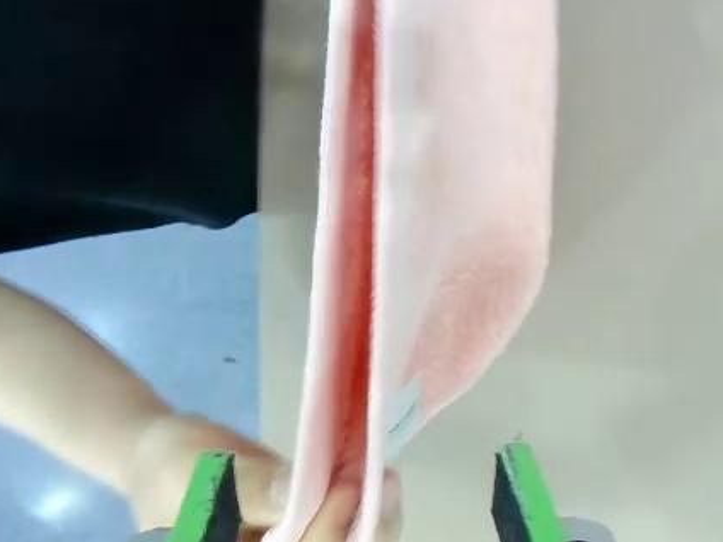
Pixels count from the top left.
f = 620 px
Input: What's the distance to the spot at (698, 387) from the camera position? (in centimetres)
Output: 48.7 centimetres
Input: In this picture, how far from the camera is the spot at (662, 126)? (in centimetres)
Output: 47.1 centimetres
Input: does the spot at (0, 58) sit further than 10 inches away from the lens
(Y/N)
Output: Y
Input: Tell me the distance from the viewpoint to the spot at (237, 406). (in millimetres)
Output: 1843 millimetres
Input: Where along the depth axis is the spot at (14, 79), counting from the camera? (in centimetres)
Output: 38.0 centimetres
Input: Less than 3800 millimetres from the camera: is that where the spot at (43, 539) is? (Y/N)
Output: Y
